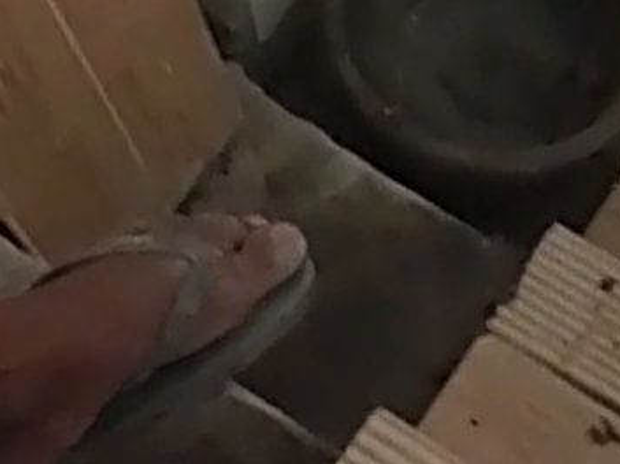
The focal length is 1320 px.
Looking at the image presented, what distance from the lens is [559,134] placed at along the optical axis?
1.118m

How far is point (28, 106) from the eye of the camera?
82.6 cm

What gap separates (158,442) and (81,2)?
28.9 cm

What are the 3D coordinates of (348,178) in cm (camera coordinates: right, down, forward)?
(3.1, -4.3, 106.3)

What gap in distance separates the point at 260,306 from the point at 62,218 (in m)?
0.198

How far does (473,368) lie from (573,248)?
120 millimetres

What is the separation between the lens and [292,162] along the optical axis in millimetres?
1066

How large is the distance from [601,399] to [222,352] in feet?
1.039

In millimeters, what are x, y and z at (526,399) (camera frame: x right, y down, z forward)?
(152, 118, 917)

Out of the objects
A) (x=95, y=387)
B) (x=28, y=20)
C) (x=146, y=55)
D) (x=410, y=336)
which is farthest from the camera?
(x=410, y=336)

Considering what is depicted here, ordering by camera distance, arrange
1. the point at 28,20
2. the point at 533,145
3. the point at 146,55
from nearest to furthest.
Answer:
the point at 28,20
the point at 146,55
the point at 533,145

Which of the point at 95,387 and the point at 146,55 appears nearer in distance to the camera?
the point at 95,387

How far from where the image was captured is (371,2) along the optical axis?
116.2cm

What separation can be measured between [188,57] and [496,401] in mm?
318

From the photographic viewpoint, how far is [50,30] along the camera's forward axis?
0.795 meters

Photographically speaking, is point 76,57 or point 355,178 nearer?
point 76,57

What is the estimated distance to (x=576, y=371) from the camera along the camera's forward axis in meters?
0.931

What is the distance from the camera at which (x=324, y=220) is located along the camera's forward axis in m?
1.042

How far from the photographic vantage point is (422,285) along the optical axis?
102.0 centimetres

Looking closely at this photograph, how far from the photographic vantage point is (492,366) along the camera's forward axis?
0.924 meters

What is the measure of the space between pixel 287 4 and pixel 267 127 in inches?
8.24

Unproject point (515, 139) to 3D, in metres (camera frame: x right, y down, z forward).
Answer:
(0.172, -0.077, 1.108)

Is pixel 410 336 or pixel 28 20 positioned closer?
pixel 28 20
